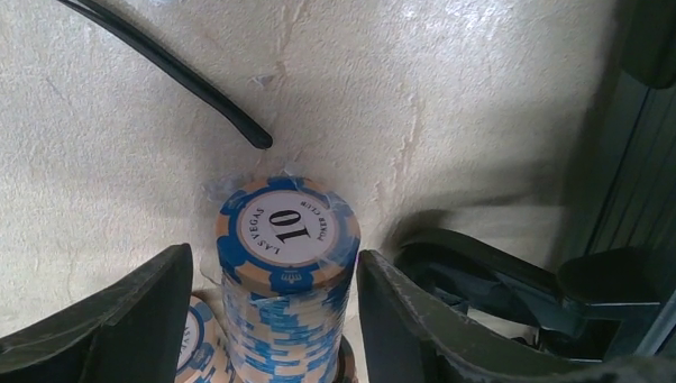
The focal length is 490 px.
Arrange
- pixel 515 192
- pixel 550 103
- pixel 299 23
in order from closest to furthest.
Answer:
pixel 299 23 < pixel 550 103 < pixel 515 192

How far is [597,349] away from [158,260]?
0.119m

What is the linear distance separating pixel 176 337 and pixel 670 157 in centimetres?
12.3

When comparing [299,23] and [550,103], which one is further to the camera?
[550,103]

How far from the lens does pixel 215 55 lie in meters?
0.116

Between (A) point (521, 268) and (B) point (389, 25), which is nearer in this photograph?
(B) point (389, 25)

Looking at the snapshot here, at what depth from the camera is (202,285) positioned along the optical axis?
0.183 m

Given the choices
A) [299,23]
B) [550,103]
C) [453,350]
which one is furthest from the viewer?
[550,103]

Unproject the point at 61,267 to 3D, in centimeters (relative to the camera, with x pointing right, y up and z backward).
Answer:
(-10.1, -2.8, -16.9)

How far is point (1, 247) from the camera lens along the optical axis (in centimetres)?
15.9

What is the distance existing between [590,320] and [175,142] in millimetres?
119

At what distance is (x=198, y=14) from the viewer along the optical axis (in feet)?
0.356

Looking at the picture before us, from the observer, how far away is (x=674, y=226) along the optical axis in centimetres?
10.9

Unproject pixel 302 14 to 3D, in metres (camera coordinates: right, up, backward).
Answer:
(-0.008, 0.041, -0.111)

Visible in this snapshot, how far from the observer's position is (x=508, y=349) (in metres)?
0.076

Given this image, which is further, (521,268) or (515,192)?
(515,192)

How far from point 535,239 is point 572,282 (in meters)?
0.054

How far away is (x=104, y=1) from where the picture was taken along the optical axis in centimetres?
10.4

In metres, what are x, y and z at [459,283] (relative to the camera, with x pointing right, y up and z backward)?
(0.036, -0.027, -0.148)

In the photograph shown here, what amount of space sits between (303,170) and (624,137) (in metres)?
0.083

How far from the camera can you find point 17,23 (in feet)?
0.345

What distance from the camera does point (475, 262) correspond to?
14.2 centimetres

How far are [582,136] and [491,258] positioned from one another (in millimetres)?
45
